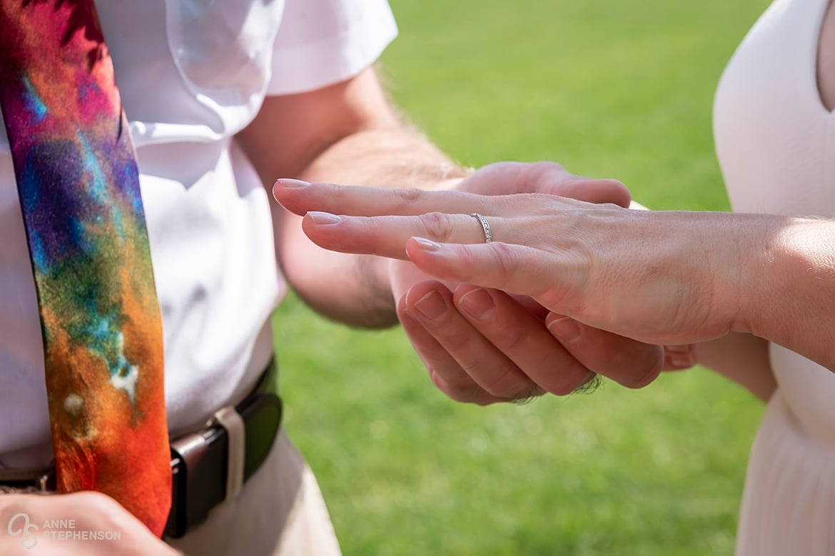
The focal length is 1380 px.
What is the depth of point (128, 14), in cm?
72.3
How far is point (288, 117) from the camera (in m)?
0.855
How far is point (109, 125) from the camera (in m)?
0.680
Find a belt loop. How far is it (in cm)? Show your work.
Position in the image: (233, 449)
Edge pixels: (230, 407), (236, 497)
Size in pixels = √((236 - 230)² + (497 - 407)²) = 90 px
Actual size ≈ 5.0 cm
Distance = focal length · actual size / size in pixels = 1380 · 5.0 / 90 = 76.7 cm
